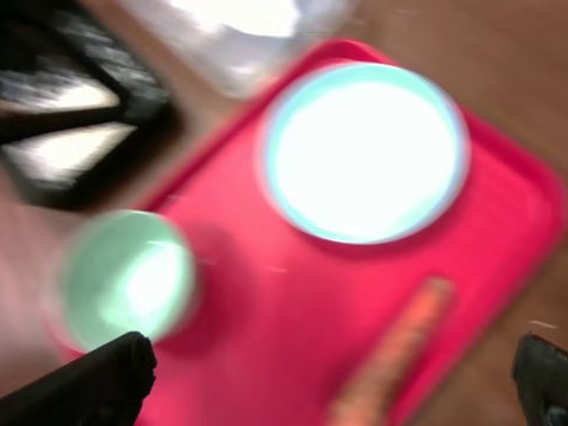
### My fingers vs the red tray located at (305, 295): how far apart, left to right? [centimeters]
Best guess: 2.4 cm to the left.

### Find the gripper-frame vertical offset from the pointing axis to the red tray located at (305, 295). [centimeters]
Move the gripper 13.5 cm down.

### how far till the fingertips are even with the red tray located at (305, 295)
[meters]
Close to 0.204 m.

